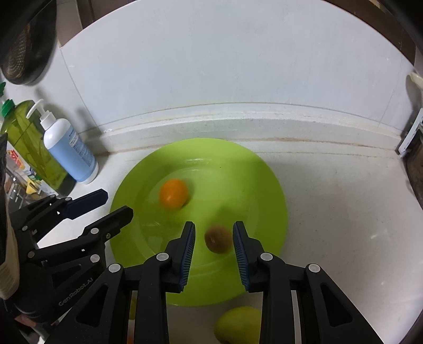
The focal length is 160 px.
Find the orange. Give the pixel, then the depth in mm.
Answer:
[173, 194], 179 mm

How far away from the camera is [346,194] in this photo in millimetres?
183

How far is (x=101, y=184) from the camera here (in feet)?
0.784

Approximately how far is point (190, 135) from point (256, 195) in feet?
0.466

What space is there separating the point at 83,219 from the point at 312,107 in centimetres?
41.8

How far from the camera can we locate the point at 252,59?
160 mm

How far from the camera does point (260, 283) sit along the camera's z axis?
0.064 metres

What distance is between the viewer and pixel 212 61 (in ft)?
0.541

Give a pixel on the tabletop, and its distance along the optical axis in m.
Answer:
[344, 212], 0.169 m

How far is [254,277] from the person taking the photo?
6.7 centimetres

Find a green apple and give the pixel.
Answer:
[239,324]

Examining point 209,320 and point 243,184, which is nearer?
point 209,320

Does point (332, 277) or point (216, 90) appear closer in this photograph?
point (332, 277)

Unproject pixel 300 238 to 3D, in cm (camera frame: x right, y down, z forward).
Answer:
(10.1, 6.5, 16.2)

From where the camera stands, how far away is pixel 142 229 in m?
0.181

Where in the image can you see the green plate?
(267, 185)

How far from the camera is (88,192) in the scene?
0.765 feet

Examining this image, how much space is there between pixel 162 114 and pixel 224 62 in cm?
12.4

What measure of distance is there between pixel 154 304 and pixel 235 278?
10.9cm

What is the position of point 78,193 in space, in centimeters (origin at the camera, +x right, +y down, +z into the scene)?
(-25.9, 2.2, 23.4)

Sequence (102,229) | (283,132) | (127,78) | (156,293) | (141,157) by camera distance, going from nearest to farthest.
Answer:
(156,293) → (102,229) → (127,78) → (283,132) → (141,157)

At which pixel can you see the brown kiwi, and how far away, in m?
[218, 239], 0.133 m

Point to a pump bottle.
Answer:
(70, 151)
